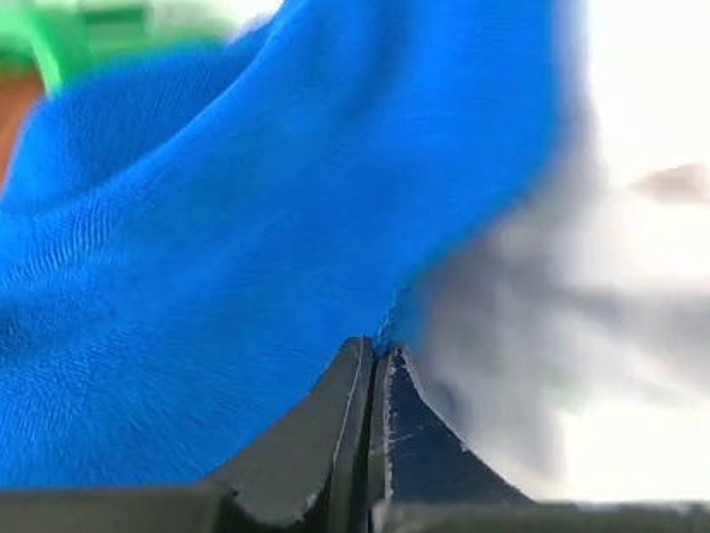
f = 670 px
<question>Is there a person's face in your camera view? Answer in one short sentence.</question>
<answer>No, there is no face in view.</answer>
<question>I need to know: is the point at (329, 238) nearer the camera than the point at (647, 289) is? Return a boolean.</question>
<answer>false</answer>
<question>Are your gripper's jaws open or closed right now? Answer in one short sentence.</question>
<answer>My gripper's jaws are closed, or very nearly so, with their tips together.</answer>
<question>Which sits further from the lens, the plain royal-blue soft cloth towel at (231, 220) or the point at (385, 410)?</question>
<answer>the plain royal-blue soft cloth towel at (231, 220)</answer>
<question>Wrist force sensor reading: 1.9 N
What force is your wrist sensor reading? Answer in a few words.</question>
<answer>1.9 N</answer>
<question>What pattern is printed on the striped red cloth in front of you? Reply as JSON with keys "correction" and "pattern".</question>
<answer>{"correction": "The cloth is plain blue, not striped red.", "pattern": null}</answer>
